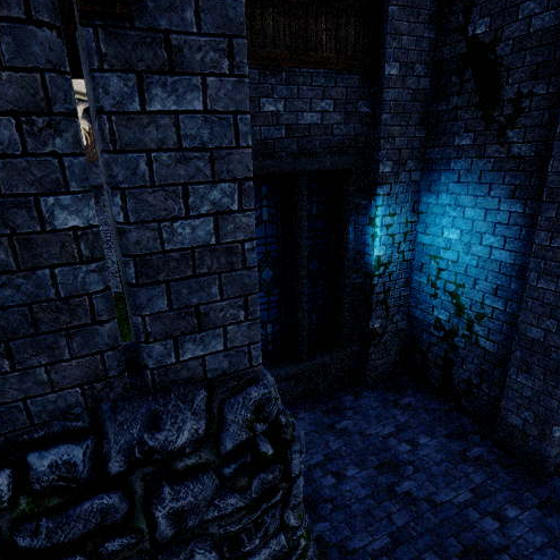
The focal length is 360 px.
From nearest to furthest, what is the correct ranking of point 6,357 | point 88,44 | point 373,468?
point 88,44 < point 6,357 < point 373,468

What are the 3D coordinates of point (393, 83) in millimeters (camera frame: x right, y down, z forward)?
(1820, -3170, 6027)

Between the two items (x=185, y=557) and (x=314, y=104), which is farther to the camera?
(x=314, y=104)

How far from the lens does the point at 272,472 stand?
260 cm

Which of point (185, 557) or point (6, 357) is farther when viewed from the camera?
point (185, 557)

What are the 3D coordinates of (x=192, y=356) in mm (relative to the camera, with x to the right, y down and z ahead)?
(-589, 510, 2371)

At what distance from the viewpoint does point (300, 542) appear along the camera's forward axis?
2.97 meters

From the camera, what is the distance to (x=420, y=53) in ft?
20.0

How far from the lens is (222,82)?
2.01m

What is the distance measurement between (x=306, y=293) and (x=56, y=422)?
16.0 feet

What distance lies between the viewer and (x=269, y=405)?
2.66 m

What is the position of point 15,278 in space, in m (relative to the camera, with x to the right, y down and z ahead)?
(-1.36, -0.01, 1.80)

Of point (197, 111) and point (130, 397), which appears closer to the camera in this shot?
point (197, 111)

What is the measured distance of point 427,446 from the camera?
615cm

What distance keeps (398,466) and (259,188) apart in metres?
5.00

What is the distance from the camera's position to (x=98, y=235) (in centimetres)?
195

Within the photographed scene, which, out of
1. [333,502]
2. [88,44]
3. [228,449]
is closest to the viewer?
[88,44]

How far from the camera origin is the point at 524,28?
5117 mm

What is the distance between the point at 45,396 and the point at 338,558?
4.17 m

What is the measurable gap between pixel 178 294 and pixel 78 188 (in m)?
0.79

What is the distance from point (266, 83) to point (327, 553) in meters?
6.38

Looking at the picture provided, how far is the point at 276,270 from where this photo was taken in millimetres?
6708

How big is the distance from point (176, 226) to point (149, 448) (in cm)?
138
